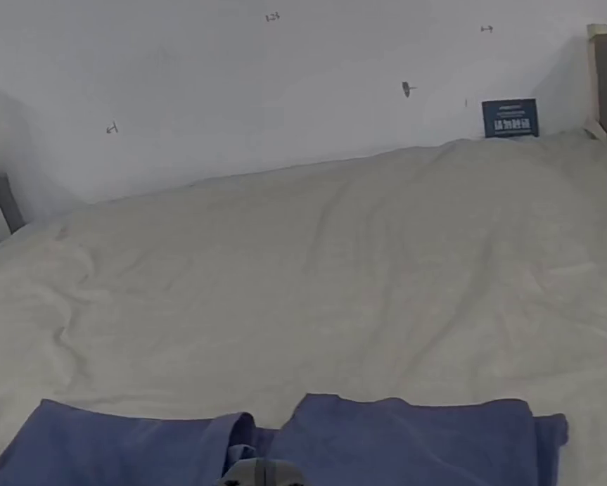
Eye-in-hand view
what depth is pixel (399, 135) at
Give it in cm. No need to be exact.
approx. 115 cm
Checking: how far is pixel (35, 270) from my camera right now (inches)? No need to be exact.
approx. 29 in
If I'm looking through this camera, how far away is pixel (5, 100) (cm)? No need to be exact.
approx. 127 cm
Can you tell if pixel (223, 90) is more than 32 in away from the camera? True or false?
true
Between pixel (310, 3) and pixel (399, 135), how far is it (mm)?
approx. 464 mm
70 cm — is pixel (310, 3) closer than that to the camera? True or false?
false
